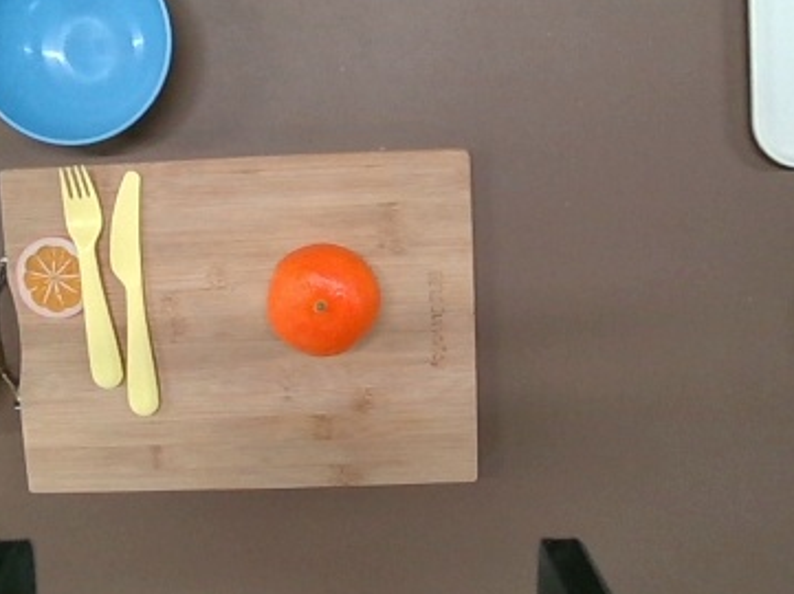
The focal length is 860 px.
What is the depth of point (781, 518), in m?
0.618
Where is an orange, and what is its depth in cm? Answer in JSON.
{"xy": [324, 291], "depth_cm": 53.8}
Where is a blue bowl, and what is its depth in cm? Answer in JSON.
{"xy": [64, 16], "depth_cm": 57.8}
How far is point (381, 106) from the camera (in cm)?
59.5
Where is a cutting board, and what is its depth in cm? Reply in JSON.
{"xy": [256, 412], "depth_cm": 60.8}
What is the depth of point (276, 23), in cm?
59.1
